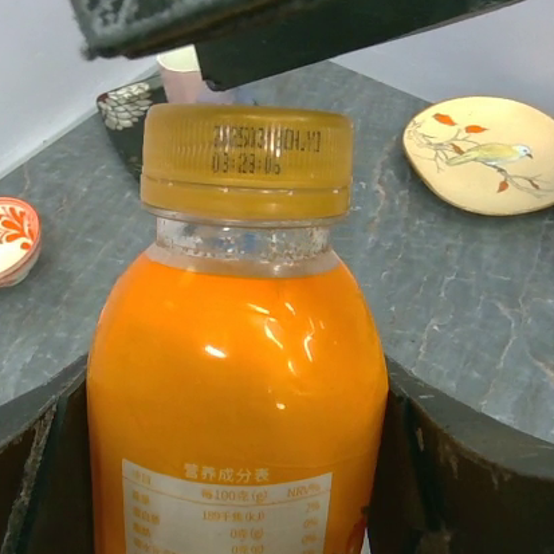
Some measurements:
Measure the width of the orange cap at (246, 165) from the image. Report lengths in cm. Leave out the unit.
1.9
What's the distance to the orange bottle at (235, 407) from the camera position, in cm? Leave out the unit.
8.3
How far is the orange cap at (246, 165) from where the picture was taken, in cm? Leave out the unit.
8.5
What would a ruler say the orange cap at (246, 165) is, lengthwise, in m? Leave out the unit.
0.038
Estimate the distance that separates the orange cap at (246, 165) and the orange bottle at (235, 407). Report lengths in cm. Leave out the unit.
3.9
